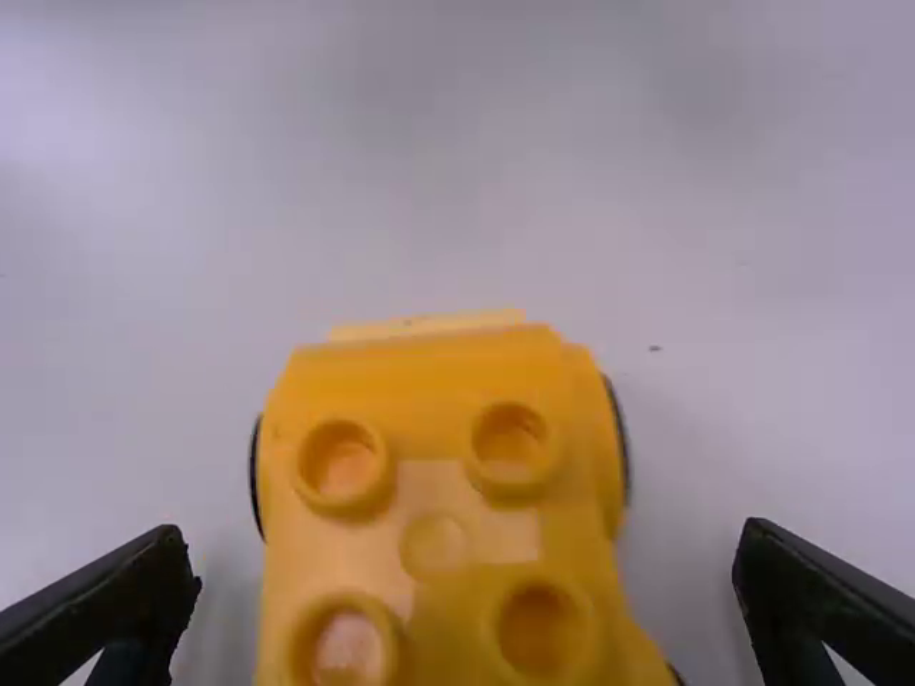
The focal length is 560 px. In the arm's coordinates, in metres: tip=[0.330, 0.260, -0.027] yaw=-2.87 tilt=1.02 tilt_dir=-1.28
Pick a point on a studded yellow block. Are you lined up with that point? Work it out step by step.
Studded yellow block: at (439, 456)
Where the gripper would land if it went straight down: (463, 555)
Offset right in the image ~ -0.002 m
Offset up in the image ~ 0.005 m
Image right, in the arm's axes = (cos(yaw), sin(yaw)) = (cos(-2.87), sin(-2.87)) = (-0.963, -0.268)
Image up, in the arm's axes = (-sin(yaw), cos(yaw)) = (0.268, -0.963)
Move = offset right * image right + offset up * image up = -0.002 * (-0.963, -0.268) + 0.005 * (0.268, -0.963) = (0.003, -0.004) m
Goal = tip + move = (0.330, 0.260) + (0.003, -0.004) = (0.333, 0.256) m
Length of the move = sqrt(0.003**2 + (-0.004)**2) = 0.005 m
Lined up (within 0.02 m)? 0.005 < 0.02, so yes
